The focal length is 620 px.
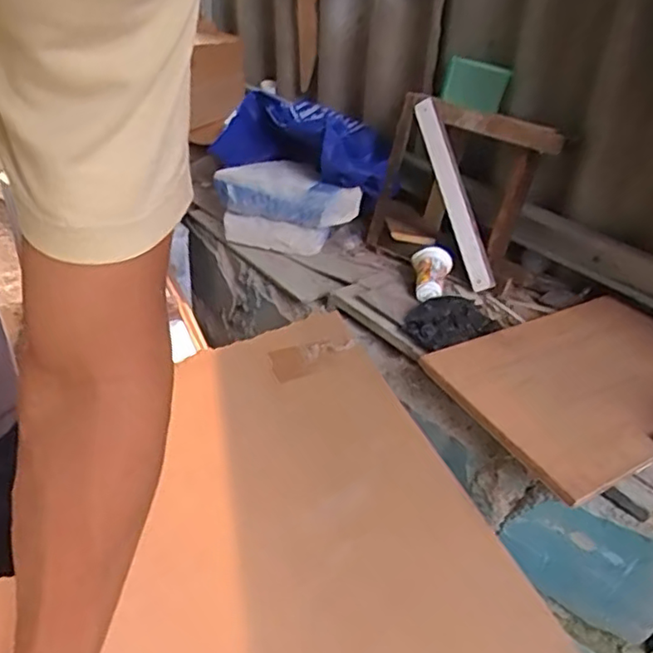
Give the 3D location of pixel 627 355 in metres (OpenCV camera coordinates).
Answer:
(0.498, 0.049, 1.021)

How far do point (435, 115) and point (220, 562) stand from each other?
854 mm

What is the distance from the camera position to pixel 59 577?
327 millimetres

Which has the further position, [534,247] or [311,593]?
[534,247]

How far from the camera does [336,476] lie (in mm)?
721

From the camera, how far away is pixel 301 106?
1.191 metres

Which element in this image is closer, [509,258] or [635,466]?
[635,466]

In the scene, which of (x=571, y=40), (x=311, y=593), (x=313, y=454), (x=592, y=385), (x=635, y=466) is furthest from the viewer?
(x=571, y=40)

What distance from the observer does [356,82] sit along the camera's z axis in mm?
1461

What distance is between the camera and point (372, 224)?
1.254m

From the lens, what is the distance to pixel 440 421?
933mm

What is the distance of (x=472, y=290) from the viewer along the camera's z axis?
44.02 inches

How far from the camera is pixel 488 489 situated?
2.934 ft

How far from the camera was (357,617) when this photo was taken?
0.608 m

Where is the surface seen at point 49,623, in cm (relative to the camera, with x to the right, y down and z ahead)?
(-15.0, 16.0, 33.3)

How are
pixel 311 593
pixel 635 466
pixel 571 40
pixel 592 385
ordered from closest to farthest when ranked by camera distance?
pixel 311 593
pixel 635 466
pixel 592 385
pixel 571 40

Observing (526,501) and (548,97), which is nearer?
(526,501)

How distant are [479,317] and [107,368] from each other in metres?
0.857

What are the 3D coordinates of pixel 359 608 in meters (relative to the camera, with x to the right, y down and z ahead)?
(0.033, 0.282, 0.617)

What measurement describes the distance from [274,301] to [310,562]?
2.156 feet

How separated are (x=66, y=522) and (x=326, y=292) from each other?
0.859 meters

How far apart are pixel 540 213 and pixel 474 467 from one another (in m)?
0.553

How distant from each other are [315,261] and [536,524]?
63.2cm
